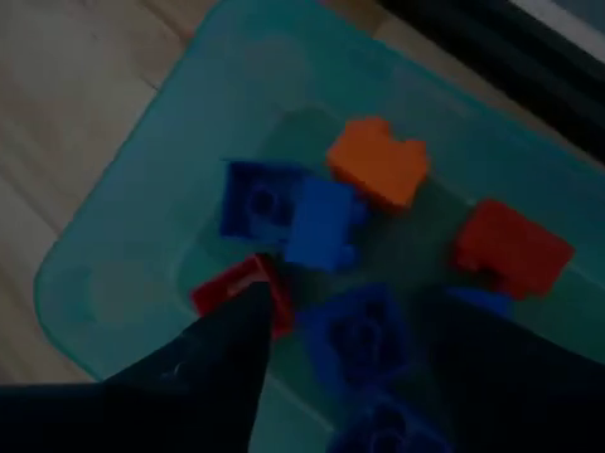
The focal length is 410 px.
The breadth of the small blue cube near (x=261, y=193) is about twenty-six millimetres.
The image puts the small blue cube near (x=261, y=193) at a depth of one hundred fifty-two millimetres.
